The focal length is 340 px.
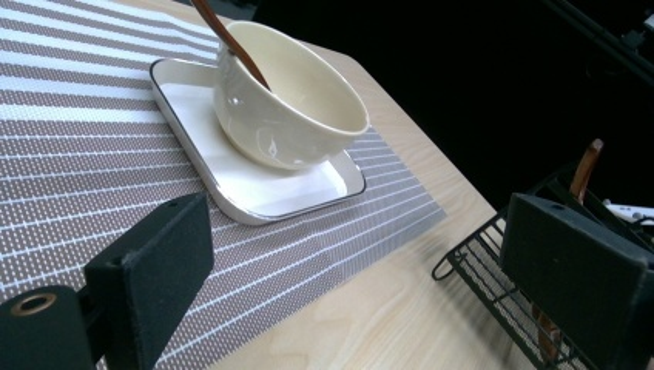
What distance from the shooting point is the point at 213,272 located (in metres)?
0.18

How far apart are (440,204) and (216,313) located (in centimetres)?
32.5

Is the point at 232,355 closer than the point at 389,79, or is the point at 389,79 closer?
the point at 232,355

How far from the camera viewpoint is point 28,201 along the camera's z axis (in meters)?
0.15

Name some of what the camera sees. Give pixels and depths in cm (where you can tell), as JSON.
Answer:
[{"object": "striped placemat", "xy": [70, 154], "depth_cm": 17.2}, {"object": "cream bowl", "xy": [289, 99]}, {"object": "white square plate", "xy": [255, 185], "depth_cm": 23.6}, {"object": "brown wooden spoon", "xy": [227, 36], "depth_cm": 18.7}]

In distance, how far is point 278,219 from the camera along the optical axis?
0.671 ft

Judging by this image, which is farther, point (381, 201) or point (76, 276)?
point (381, 201)

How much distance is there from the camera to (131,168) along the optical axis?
0.619 feet

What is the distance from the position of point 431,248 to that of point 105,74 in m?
0.31

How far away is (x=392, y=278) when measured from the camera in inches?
10.34

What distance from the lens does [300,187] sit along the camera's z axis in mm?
264

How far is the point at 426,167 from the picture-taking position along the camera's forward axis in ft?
1.56

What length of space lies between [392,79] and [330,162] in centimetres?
128.0

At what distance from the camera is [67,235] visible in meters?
0.15

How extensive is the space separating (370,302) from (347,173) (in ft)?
0.39

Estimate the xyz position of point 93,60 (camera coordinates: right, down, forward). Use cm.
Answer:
(-16.0, -8.5, 22.8)

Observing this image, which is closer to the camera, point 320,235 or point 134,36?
point 320,235

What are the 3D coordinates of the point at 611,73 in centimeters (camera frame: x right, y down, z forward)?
(88.7, -34.5, 102.6)
